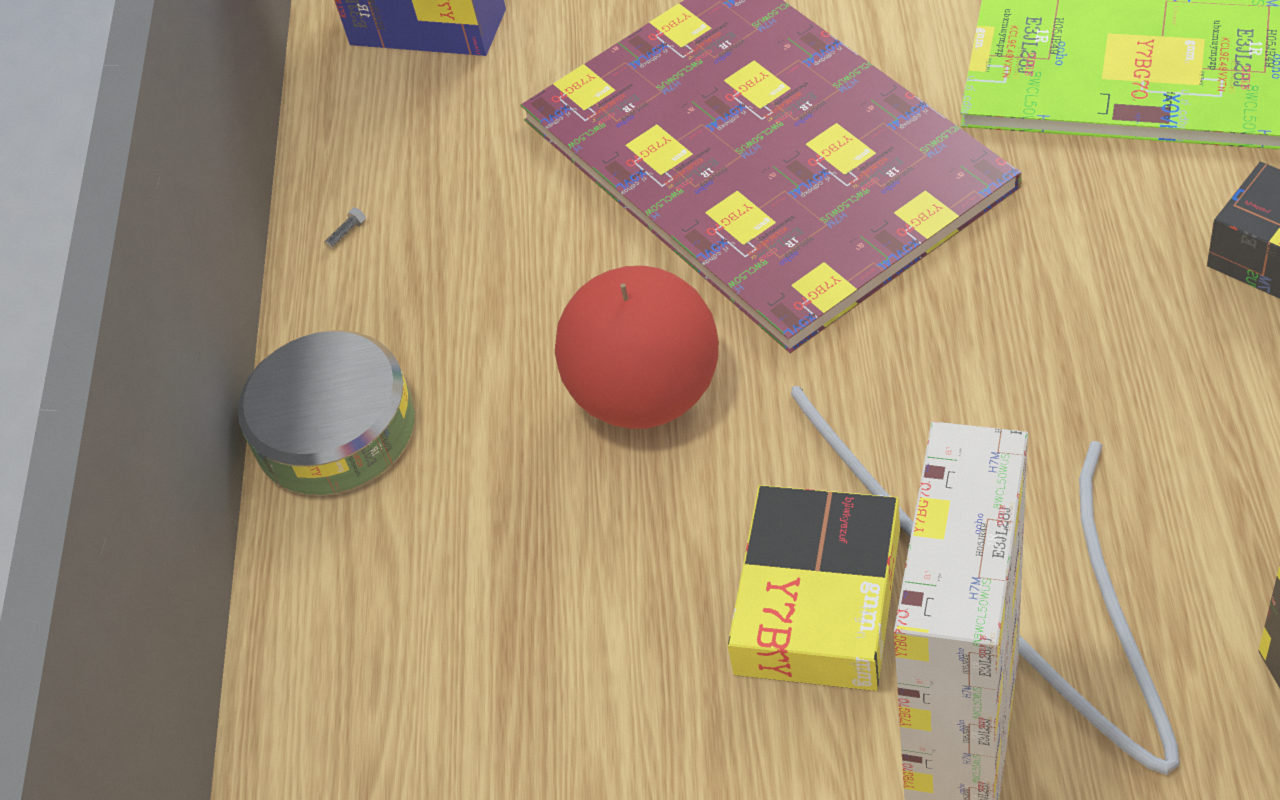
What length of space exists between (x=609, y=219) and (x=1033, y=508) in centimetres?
29.2

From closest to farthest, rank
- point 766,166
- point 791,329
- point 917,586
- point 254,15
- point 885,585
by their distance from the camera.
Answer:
point 917,586, point 885,585, point 791,329, point 766,166, point 254,15

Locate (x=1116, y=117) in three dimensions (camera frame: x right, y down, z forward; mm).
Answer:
(257, -152, 1022)

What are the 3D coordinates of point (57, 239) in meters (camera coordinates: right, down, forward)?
(-0.651, -0.179, 2.120)

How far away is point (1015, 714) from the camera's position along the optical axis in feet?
2.73

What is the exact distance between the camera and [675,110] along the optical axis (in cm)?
106.9

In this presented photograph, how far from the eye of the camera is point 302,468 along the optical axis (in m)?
0.93

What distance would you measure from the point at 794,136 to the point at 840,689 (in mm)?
335

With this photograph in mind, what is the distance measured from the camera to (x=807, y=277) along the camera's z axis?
0.98 metres

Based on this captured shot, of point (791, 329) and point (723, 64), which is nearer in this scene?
point (791, 329)

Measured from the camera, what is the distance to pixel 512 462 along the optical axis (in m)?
0.95

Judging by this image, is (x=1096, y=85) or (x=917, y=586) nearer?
(x=917, y=586)

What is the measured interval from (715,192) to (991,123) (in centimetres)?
15.8

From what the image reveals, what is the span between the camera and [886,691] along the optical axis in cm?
84.9

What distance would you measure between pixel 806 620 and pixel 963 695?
6.17 inches

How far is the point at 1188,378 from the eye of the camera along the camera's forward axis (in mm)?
927

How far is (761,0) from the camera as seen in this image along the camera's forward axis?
3.653 ft
